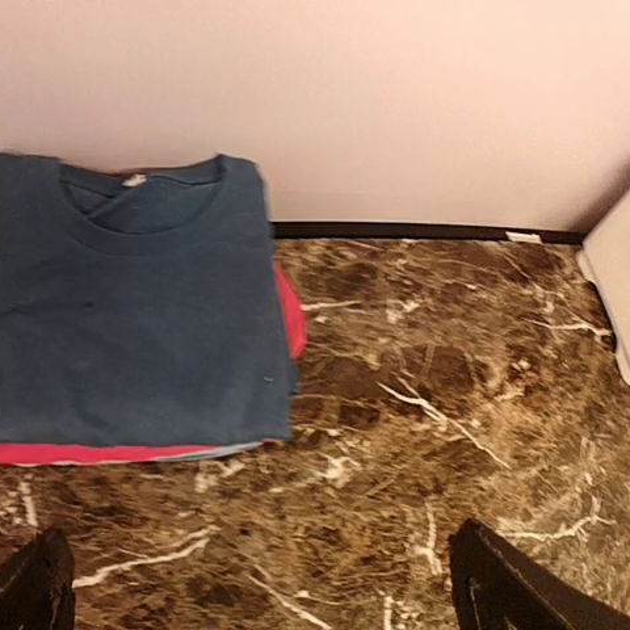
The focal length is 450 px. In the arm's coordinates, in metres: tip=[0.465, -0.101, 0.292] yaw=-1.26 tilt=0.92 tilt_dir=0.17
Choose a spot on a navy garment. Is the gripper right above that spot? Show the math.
Navy garment: pixel (120, 318)
Where the gripper would land: (202, 541)
Gap right in the image ≈ -0.067 m
Gap up in the image ≈ 0.150 m
Image right, in the arm's axes = (cos(yaw), sin(yaw)) = (cos(-1.26), sin(-1.26)) = (0.306, -0.952)
Image up, in the arm's axes = (-sin(yaw), cos(yaw)) = (0.952, 0.306)
Move = gap right × image right + gap up × image up = -0.067 × (0.306, -0.952) + 0.150 × (0.952, 0.306) = (0.122, 0.110) m
Goal = tip + move = (0.465, -0.101) + (0.122, 0.110) = (0.587, 0.009) m
Length of the move = √(0.122² + 0.110²) = 0.164 m
Lined up (within 0.02 m)? 0.164 ≥ 0.02, so no
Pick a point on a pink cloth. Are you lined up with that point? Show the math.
Pink cloth: pixel (3, 453)
Where the gripper would land: (202, 541)
Gap right in the image ≈ -0.148 m
Gap up in the image ≈ 0.050 m
Image right, in the arm's axes = (cos(yaw), sin(yaw)) = (cos(-1.26), sin(-1.26)) = (0.306, -0.952)
Image up, in the arm's axes = (-sin(yaw), cos(yaw)) = (0.952, 0.306)
Move = gap right × image right + gap up × image up = -0.148 × (0.306, -0.952) + 0.050 × (0.952, 0.306) = (0.002, 0.156) m
Goal = tip + move = (0.465, -0.101) + (0.002, 0.156) = (0.467, 0.055) m
Length of the move = √(0.002² + 0.156²) = 0.156 m
Lined up (within 0.02 m)? 0.156 ≥ 0.02, so no
